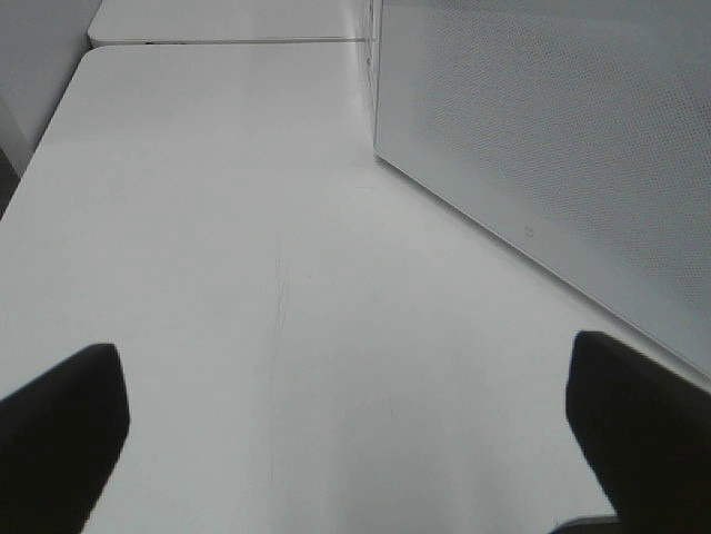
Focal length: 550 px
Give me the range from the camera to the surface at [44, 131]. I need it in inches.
24.4
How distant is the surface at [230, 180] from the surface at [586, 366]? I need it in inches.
18.8
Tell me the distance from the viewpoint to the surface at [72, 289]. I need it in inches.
18.0
